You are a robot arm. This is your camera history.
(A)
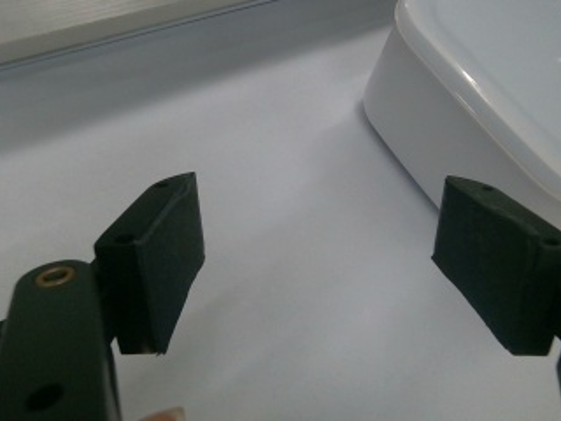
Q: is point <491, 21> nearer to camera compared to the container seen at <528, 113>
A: No.
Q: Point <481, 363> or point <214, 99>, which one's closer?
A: point <481, 363>
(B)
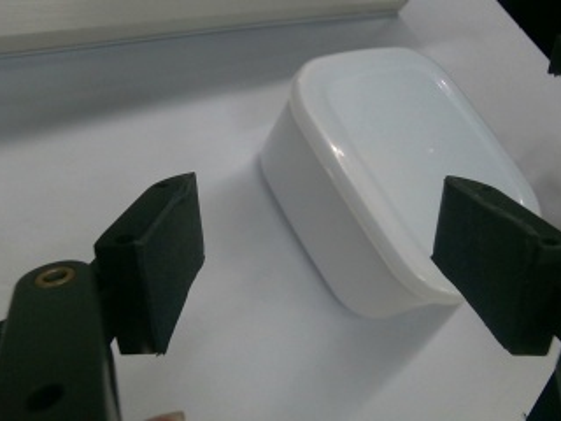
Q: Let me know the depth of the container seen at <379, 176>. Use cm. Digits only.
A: 15.8
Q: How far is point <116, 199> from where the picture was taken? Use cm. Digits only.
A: 17.5
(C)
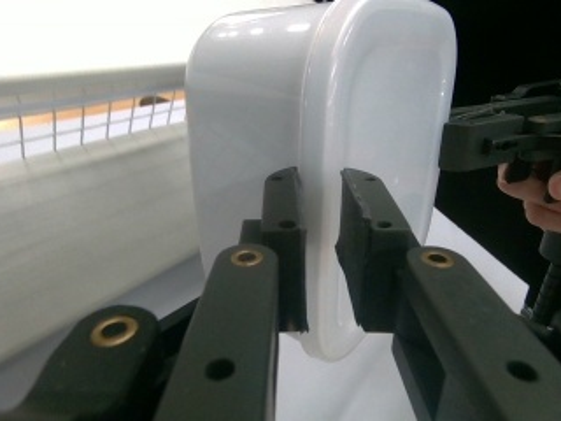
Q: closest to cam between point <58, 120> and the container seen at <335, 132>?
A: container seen at <335, 132>
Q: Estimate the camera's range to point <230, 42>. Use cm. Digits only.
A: 15.0
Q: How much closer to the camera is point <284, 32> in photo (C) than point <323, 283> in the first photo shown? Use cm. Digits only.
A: 2.3
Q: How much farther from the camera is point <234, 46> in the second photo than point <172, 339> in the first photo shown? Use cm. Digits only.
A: 11.6
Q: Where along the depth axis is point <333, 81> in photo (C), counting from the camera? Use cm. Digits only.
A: 11.5
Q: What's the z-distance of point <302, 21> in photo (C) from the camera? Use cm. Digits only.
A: 13.1
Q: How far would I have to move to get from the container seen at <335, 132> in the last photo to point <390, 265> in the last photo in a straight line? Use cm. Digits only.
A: 5.5
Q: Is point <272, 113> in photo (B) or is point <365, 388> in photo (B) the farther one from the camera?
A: point <272, 113> in photo (B)
